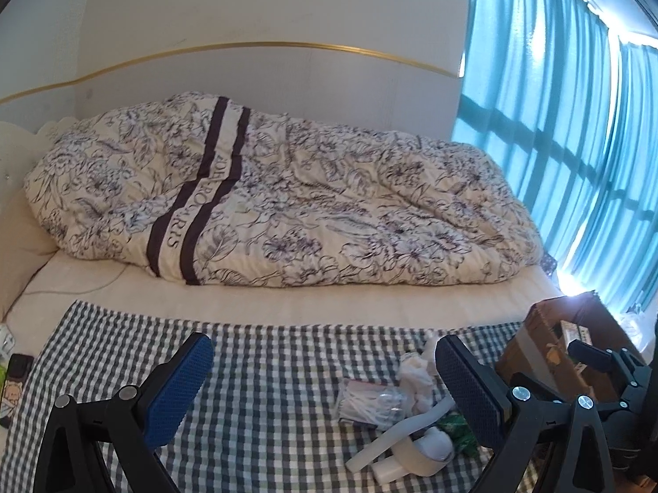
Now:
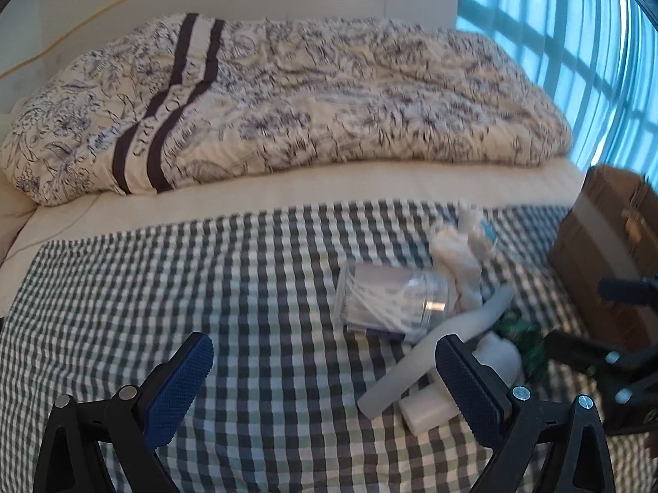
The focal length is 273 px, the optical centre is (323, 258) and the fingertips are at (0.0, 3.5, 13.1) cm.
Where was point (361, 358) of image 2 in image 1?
[348, 438]
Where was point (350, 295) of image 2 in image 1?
[344, 399]
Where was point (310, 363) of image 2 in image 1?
[315, 439]
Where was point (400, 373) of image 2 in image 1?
[373, 447]
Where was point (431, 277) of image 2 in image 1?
[397, 391]
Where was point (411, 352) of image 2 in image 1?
[381, 435]
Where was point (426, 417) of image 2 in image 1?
[388, 474]
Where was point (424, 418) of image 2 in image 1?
[386, 474]
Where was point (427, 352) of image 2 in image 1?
[391, 435]
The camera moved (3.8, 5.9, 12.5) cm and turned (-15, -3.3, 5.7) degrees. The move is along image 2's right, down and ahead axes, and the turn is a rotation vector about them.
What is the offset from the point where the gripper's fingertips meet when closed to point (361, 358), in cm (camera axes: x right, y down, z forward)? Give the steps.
Same point in image 1: (348, 438)
Lens distortion: too large to triangulate
Estimated depth: about 21.4 cm
Right of the camera: about 3.2 cm
Down from the camera: about 8.2 cm
From the fingertips = (right, down, depth) - fingertips = (3.2, 8.2, 21.4) - (0.0, 3.5, 13.1) = (3.2, 4.7, 8.3) cm
Between the fingers? no
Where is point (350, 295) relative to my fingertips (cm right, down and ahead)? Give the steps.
Same point in image 1: (344, 399)
Lens distortion: too large to triangulate
Estimated depth: about 21.8 cm
Right of the camera = (x - centre x) * depth / focal length = (350 - 323) * 21.8 / 273 = 2.2 cm
Down from the camera = (y - centre y) * depth / focal length = (295 - 258) * 21.8 / 273 = 3.0 cm
From the fingertips = (right, down, depth) - fingertips = (2.2, 3.0, 21.8) - (0.0, 3.5, 13.1) = (2.2, -0.5, 8.7) cm
Between the fingers? no
